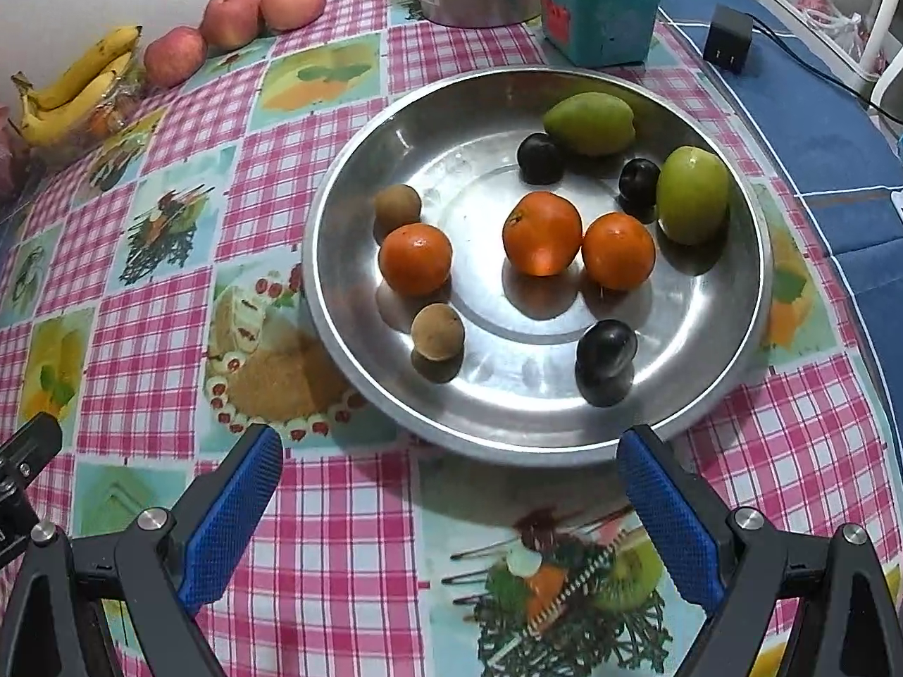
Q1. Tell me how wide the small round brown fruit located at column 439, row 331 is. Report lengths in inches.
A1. approximately 1.0 in

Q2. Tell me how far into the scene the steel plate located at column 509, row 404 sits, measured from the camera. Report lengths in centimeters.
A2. approximately 19.4 cm

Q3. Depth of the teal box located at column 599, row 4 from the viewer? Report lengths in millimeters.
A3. approximately 234 mm

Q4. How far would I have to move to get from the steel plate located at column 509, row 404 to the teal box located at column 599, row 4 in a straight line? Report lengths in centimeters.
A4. approximately 27.2 cm

